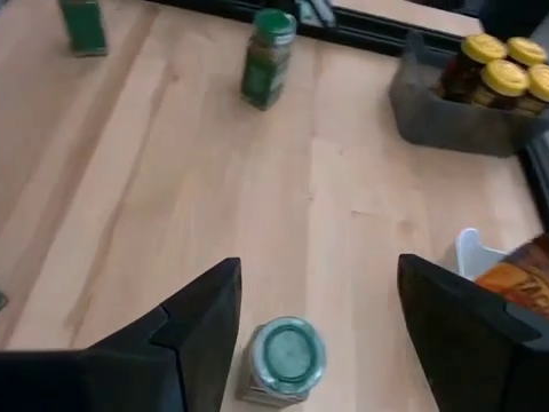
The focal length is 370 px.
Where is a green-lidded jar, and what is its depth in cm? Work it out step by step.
Position in the image: (273, 23)
Endpoints: (246, 54), (287, 63)
Apparent span = √((287 - 246)² + (63 - 54)²) = 42 px
Physical span ≈ 4.8 cm
Distance from the camera = focal length · physical span / apparent span = 370 · 4.8 / 42 = 42.3 cm
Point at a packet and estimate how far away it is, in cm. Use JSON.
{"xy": [538, 280], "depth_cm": 29.6}
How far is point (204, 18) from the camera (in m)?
0.545
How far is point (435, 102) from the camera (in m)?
0.428
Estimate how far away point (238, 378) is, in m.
0.303
